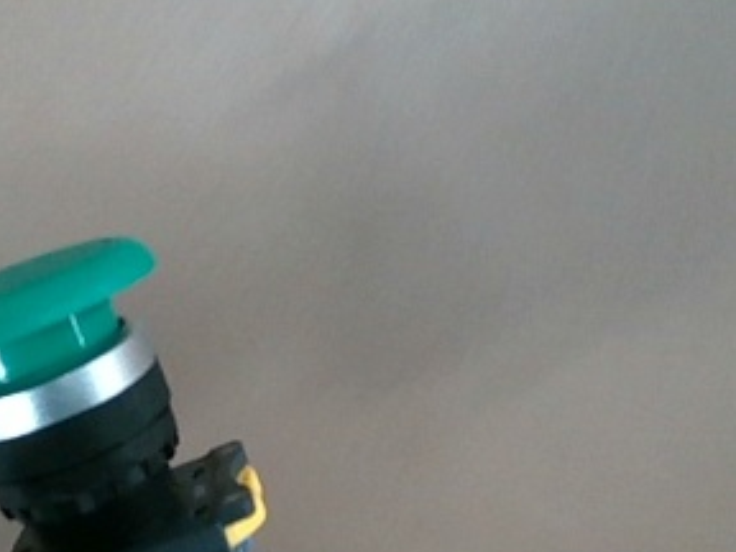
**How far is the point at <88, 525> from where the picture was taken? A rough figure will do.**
Close to 5 inches.

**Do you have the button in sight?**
yes

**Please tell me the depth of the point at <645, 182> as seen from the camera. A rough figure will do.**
10 inches, roughly.

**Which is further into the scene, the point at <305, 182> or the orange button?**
There isn't an orange button in this view.

